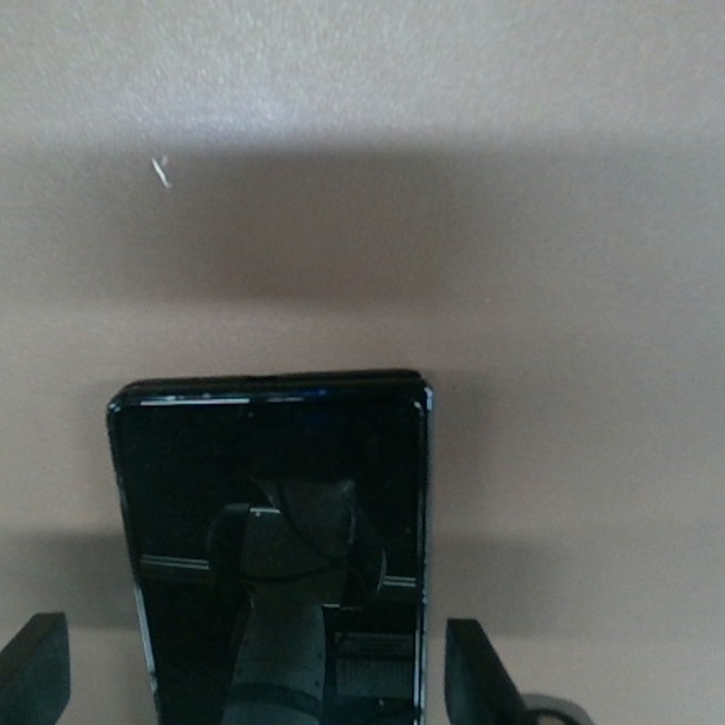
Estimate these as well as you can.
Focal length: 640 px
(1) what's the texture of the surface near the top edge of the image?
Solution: fine, grainy speckle
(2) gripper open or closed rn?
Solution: It's open, with the two fingers spread apart.
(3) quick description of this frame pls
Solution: A dark, glossy phone-like device lies on a plain greyish-beige surface, with black gripper fingers at the bottom on either side of it and soft shadows around.
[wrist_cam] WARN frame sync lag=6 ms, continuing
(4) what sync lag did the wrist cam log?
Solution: 6 ms
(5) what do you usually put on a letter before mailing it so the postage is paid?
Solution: a stamp
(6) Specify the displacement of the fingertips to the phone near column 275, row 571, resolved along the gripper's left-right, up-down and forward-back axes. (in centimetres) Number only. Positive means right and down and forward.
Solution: [0.4, -2.1, -1.1]
